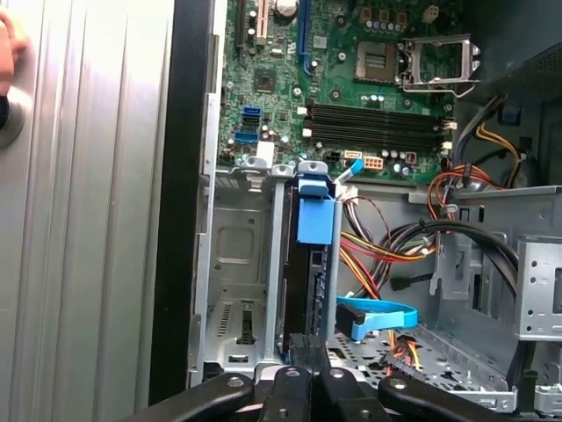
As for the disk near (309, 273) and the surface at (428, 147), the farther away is the surface at (428, 147).
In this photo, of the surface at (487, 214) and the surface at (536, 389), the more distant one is the surface at (487, 214).
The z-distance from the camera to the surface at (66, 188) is 344mm.
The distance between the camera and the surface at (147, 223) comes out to 351mm.
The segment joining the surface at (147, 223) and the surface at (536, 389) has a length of 339mm.
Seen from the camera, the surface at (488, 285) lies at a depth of 351mm.
